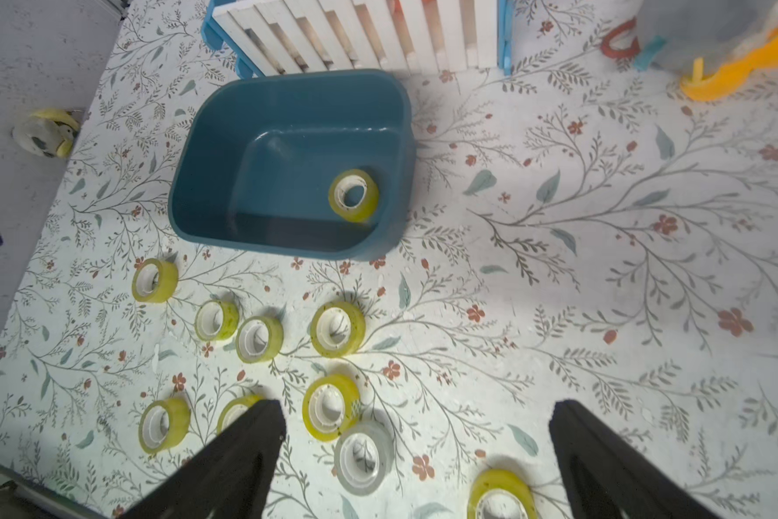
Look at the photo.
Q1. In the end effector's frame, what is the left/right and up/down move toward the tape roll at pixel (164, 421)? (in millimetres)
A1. left by 271 millimetres / down by 204 millimetres

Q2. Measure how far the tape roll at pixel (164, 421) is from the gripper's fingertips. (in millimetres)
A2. 367 millimetres

